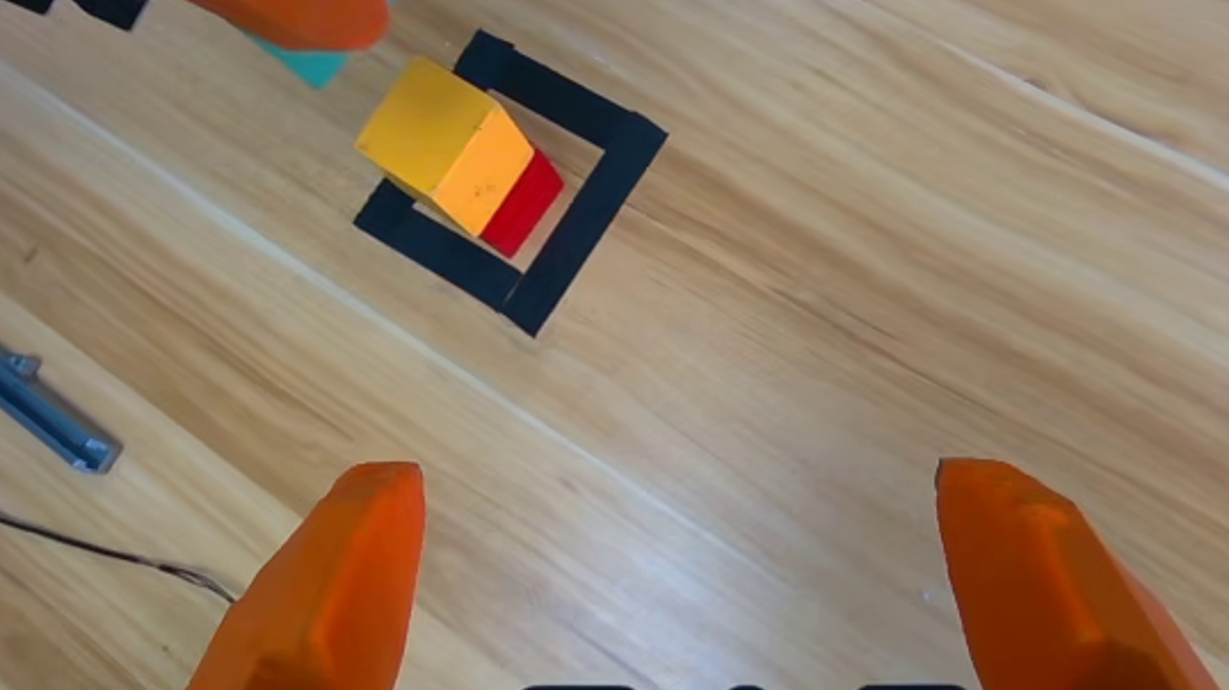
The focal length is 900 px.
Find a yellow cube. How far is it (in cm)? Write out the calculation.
Position in the image: (442, 135)
Opposite edges: (384, 99), (509, 186)
Span in pixels = sqrt((509 - 384)**2 + (186 - 99)**2) = 152 px
True span ~ 5.3 cm
Distance from the camera = focal length * true span / span in pixels = 900 * 5.3 / 152 = 31.4 cm
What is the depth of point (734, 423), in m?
0.36
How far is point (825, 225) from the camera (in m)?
0.36
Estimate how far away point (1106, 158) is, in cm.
34.1
